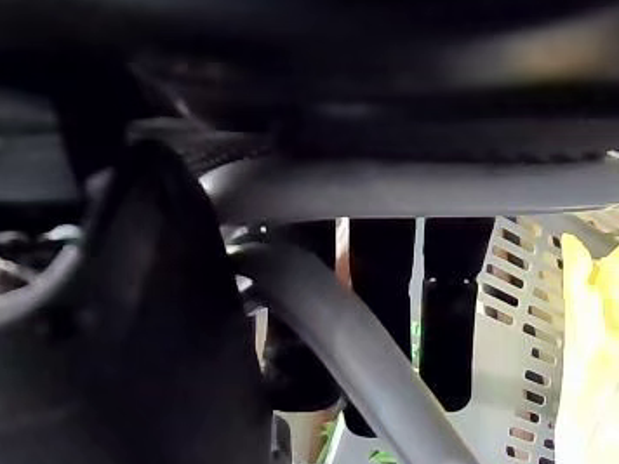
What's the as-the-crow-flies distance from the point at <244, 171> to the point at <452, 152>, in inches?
Roughly 1.1 in.
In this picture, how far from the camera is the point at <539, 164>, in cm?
The point at <539, 164> sits about 7.3 cm away.
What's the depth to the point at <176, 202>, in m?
It's 0.059 m away.
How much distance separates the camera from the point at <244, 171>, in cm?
Around 7.0 cm.
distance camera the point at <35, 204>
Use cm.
I'd say 5.7 cm.
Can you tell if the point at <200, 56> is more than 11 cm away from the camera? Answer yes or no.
No.
